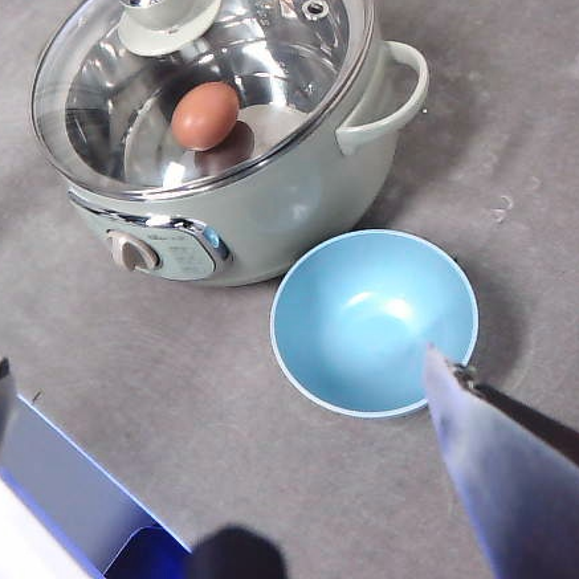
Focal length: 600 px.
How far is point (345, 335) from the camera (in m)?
0.401
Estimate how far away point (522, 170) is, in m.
0.425
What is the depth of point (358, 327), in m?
0.401
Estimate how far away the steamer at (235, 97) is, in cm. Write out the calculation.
True span ≈ 22.3 cm
Edges: (76, 205), (372, 5)
Apparent span = √((372 - 76)² + (205 - 5)²) = 357 px
Distance = focal length × true span / apparent span = 600 × 22.3 / 357 = 37.5 cm
